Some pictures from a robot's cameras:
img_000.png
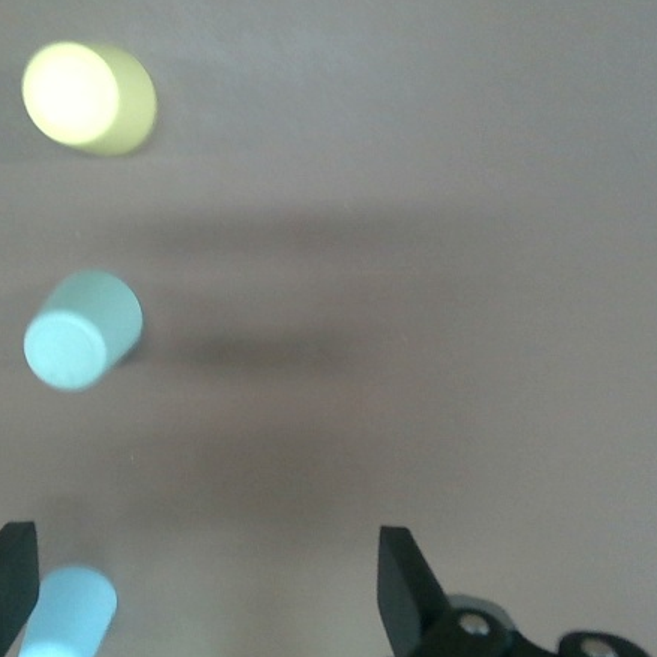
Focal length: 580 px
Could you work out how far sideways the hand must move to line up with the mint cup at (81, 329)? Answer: 3.9 inches to the left
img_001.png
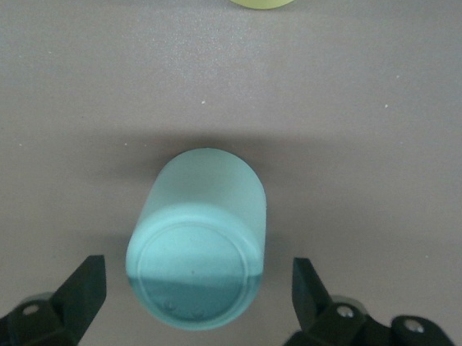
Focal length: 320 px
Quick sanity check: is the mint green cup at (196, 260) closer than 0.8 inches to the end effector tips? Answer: no
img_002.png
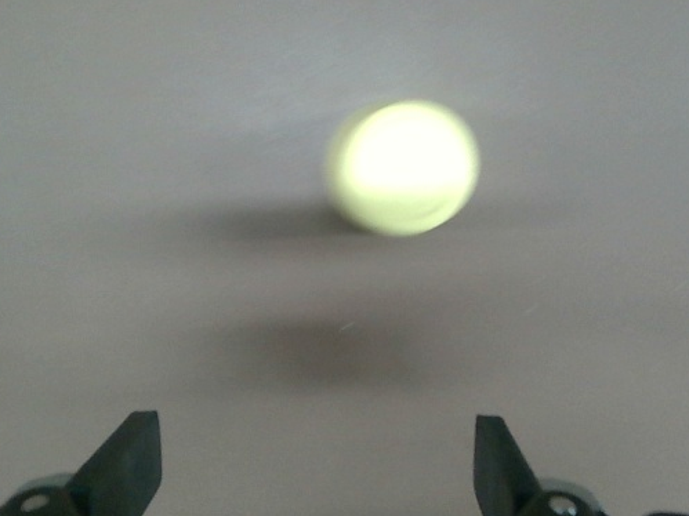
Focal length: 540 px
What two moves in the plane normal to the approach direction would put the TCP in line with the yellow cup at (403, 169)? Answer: 1.2 inches to the right and 3.1 inches up
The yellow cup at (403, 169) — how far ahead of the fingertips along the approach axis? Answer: 2.9 inches
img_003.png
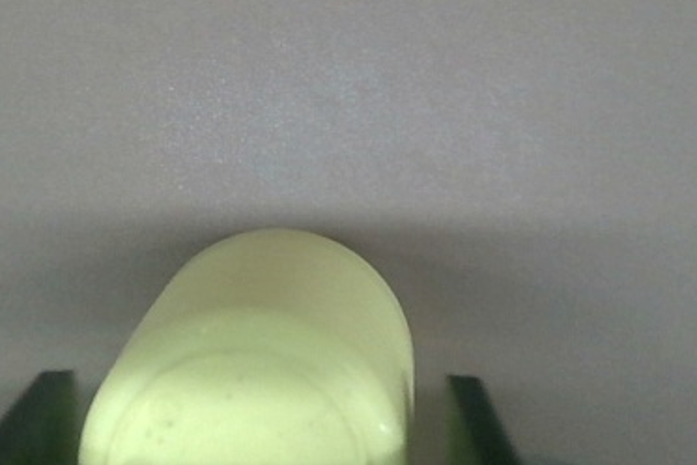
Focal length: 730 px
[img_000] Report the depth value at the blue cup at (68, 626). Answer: 19.6 inches
